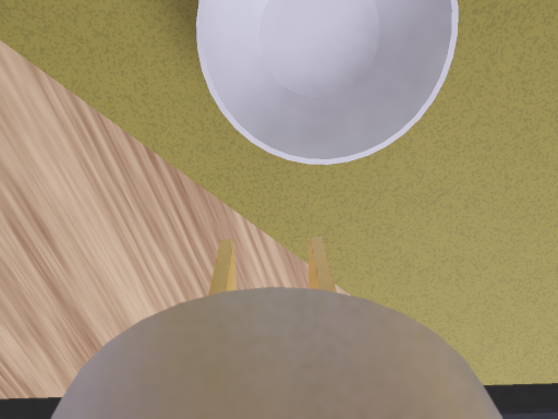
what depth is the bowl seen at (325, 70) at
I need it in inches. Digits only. 10.0
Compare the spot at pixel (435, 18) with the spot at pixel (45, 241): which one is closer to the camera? spot at pixel (435, 18)
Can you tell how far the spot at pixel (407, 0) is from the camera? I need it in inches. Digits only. 9.0
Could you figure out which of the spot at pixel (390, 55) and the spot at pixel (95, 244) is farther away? spot at pixel (95, 244)
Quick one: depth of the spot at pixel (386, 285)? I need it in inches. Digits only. 12.6
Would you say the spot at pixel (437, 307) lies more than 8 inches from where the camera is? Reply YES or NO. YES
